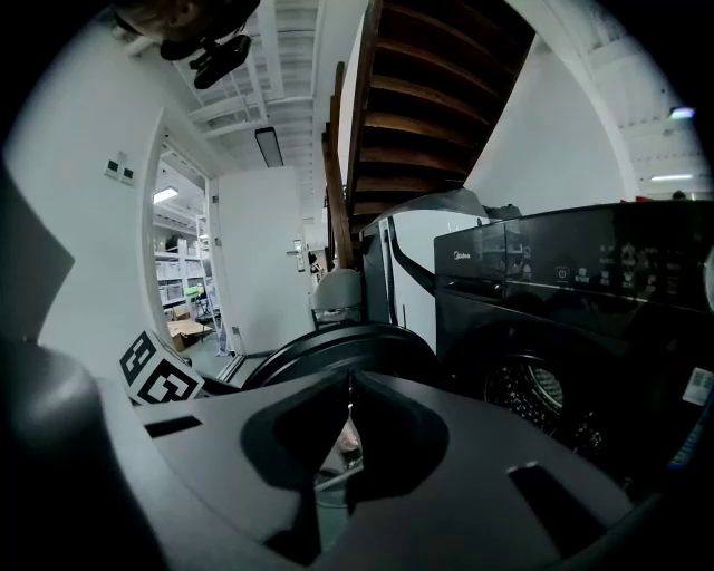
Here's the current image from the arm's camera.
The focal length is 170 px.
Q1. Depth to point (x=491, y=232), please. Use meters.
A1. about 0.220 meters

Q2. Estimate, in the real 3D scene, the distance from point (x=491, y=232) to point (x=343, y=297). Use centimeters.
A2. about 98.9 centimeters

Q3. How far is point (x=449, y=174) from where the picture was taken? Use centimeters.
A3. about 139.3 centimeters

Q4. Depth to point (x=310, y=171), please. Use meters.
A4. about 2.532 meters

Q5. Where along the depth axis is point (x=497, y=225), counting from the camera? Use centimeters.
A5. about 20.6 centimeters

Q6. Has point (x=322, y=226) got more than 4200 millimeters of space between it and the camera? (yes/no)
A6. yes

